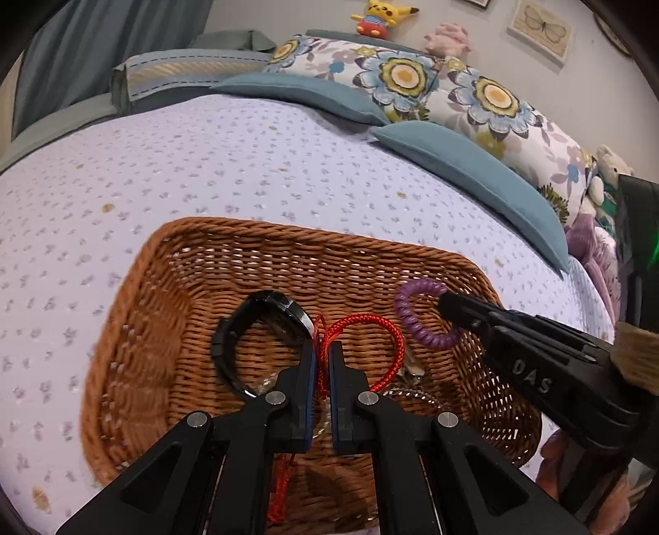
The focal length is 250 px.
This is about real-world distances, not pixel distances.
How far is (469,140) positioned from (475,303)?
2.152 feet

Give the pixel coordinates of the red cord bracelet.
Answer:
(384, 329)

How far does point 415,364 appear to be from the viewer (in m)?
0.180

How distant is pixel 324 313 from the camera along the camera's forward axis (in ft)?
0.666

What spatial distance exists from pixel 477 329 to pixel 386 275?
10.0cm

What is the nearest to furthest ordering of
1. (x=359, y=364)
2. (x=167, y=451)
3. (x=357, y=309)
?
(x=167, y=451)
(x=359, y=364)
(x=357, y=309)

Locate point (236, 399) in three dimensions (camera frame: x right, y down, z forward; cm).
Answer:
(-5.6, 7.5, 14.3)

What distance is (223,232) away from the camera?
17.3cm

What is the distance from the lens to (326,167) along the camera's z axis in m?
0.449

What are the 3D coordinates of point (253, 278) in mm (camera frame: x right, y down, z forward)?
(-56, -3, 194)

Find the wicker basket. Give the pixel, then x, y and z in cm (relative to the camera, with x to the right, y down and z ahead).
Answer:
(173, 264), at (-11.0, -1.3, 16.1)

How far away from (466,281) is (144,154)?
52.0cm

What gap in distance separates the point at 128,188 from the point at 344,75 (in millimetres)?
780

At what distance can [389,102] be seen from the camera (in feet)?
2.171

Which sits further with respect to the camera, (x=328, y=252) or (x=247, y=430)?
(x=328, y=252)

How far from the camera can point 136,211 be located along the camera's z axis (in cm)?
23.6

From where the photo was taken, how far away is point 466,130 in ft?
1.922

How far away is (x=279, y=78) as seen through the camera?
2.014ft

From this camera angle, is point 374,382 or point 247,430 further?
point 374,382
